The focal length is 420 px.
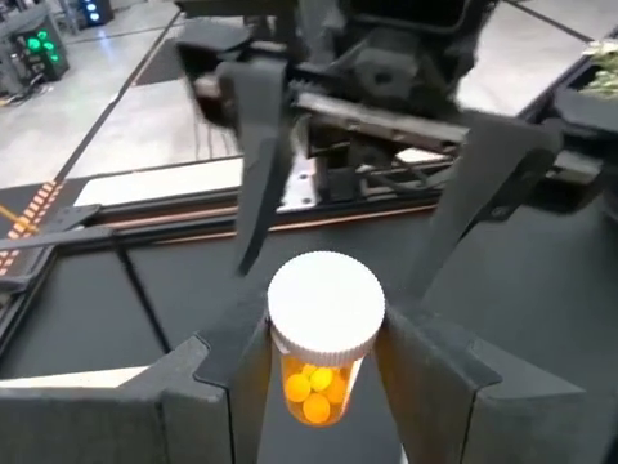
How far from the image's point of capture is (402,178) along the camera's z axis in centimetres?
52.3

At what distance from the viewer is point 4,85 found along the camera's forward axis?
3.68 meters

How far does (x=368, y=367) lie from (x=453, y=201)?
24.0 centimetres

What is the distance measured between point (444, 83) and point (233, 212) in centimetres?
38.2

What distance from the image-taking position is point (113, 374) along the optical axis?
0.32m

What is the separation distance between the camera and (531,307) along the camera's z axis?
38.5cm

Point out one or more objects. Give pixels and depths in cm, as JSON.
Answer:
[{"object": "orange pill bottle", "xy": [325, 338], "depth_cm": 8.7}]

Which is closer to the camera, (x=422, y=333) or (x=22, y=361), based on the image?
(x=422, y=333)

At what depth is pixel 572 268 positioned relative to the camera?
0.41 m

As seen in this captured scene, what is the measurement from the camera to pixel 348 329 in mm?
89

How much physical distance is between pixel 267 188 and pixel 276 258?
313 mm

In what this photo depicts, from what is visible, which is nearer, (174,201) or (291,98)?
(291,98)

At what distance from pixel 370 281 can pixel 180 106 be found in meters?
3.30

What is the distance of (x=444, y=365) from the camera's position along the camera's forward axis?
6.7 cm

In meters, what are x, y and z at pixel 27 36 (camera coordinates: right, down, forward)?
(-2.597, -1.803, 3.670)

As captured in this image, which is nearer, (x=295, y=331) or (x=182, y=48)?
(x=295, y=331)

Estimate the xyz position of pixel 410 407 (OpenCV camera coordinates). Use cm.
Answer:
(1.9, 3.4, 8.1)

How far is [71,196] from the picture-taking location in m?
2.28
